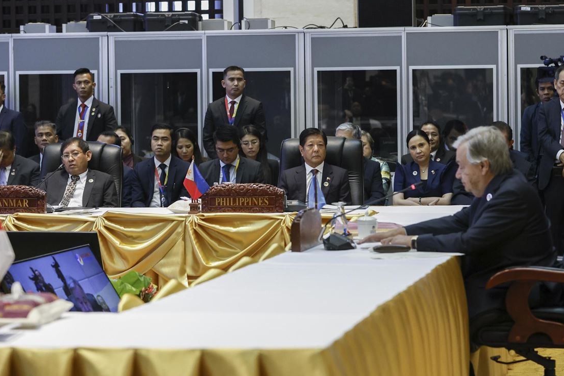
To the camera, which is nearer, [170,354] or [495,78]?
[170,354]

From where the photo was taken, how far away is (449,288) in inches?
172

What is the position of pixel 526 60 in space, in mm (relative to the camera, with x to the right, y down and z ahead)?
(2019, -1054, 13314)

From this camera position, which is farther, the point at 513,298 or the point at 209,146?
the point at 209,146

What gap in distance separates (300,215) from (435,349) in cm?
135

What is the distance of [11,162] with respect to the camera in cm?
1025

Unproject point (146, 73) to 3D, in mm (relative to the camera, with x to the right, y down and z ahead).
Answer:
(-1167, -986, 13913)

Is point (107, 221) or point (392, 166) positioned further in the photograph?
point (392, 166)

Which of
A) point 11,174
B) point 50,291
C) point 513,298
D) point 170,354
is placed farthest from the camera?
point 11,174

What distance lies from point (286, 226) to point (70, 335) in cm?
467

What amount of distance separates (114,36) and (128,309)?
1094 centimetres

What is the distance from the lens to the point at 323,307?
121 inches

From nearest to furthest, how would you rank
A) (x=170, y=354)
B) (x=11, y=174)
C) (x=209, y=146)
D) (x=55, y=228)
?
(x=170, y=354)
(x=55, y=228)
(x=11, y=174)
(x=209, y=146)

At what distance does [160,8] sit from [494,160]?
1386 centimetres

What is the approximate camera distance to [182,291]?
3440mm

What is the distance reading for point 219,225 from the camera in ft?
24.7

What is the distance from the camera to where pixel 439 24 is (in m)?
13.9

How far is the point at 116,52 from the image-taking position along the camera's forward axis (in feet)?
45.7

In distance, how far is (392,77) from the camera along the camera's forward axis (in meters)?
13.7

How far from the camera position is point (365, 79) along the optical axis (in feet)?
44.9

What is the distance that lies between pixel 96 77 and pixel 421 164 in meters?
4.79

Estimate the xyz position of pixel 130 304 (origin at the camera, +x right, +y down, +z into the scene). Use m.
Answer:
(-0.29, 0.23, 3.15)

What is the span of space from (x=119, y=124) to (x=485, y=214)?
369 inches
